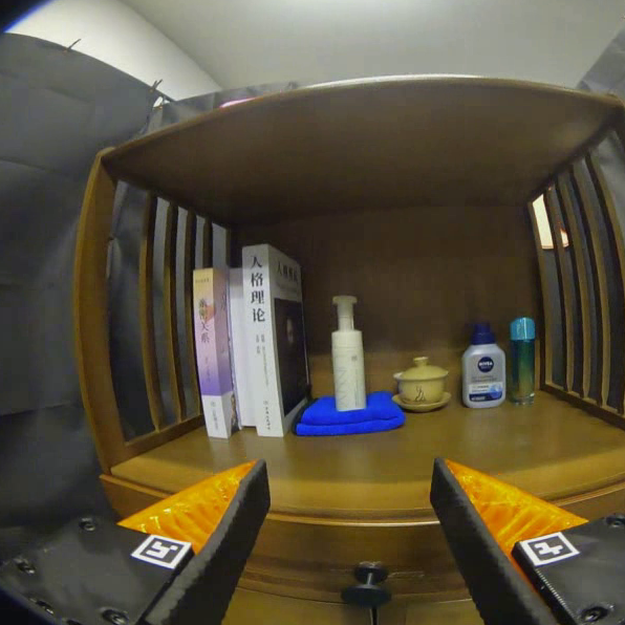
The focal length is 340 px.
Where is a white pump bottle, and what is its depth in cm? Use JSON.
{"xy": [347, 358], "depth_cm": 45.5}
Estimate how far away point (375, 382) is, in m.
0.55
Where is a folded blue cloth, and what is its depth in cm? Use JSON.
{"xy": [350, 415], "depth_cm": 40.3}
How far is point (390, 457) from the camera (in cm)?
31.8
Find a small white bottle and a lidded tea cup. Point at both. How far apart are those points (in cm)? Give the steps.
Small white bottle: at (483, 368), depth ≈ 44.9 cm
Lidded tea cup: at (422, 384), depth ≈ 45.2 cm
Difference across the image ≈ 9.0 cm
Depth difference = 45.2 − 44.9 = 0.3 cm
Straight-line distance = √(difference across the image² + depth difference²) = √(9.0² + 0.3²) = 9.0 cm
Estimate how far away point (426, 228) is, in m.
0.55
